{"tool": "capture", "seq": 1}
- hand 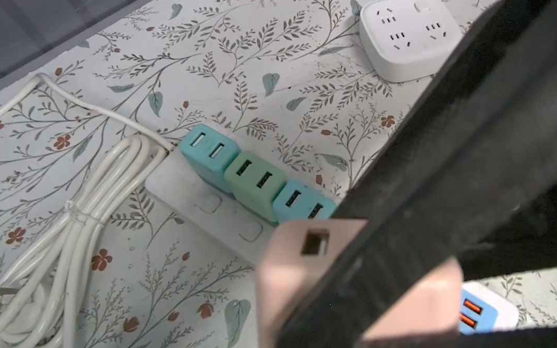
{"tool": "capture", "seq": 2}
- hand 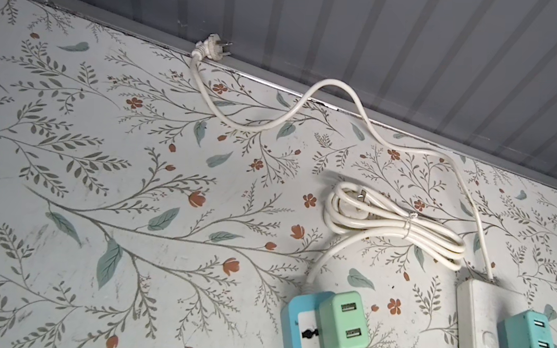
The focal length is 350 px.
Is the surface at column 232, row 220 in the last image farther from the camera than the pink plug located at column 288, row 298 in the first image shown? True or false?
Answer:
true
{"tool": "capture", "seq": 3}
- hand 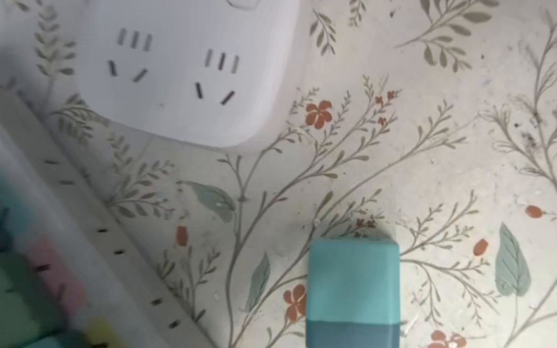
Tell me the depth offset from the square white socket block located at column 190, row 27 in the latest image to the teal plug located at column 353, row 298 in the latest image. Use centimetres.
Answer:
-2.7
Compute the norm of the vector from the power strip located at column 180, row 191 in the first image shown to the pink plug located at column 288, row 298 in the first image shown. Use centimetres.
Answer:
25.9
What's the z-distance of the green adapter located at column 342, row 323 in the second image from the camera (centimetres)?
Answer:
26.5
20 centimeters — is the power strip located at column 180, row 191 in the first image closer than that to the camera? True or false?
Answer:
false
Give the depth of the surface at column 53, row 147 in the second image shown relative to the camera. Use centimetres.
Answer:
38.5
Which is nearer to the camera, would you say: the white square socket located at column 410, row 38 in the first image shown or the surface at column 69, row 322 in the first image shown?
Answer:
surface at column 69, row 322 in the first image shown
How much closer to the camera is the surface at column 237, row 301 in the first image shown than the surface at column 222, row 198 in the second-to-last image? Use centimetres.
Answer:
9.6
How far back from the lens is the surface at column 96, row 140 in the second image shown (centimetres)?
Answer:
39.6
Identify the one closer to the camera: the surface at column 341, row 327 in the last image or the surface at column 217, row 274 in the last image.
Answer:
surface at column 341, row 327 in the last image
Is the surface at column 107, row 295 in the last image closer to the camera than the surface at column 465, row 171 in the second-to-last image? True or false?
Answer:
true
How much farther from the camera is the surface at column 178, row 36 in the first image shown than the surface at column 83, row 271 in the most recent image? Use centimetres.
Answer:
27.2
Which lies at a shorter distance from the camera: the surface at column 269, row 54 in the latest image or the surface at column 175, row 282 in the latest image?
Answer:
surface at column 269, row 54 in the latest image
